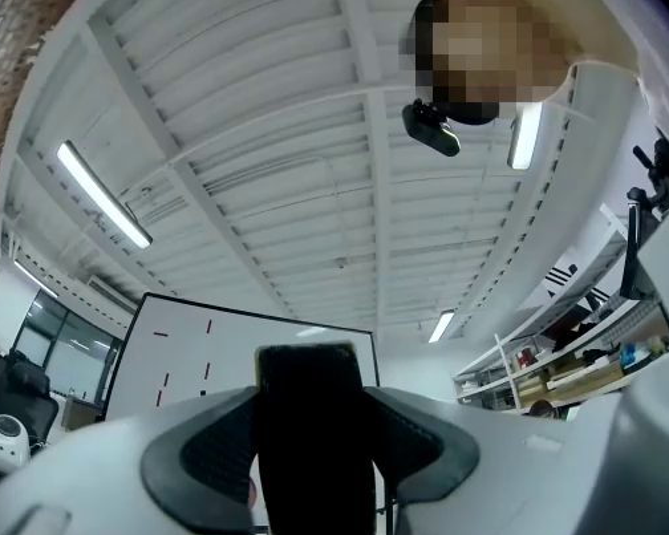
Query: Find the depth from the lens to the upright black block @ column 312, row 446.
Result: That's 0.08 m.
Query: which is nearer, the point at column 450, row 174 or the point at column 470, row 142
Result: The point at column 470, row 142 is the nearer one.
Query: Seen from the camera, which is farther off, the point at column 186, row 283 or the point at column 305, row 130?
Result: The point at column 186, row 283, I'd say.
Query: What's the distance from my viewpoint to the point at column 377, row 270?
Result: I'd say 2.50 m.
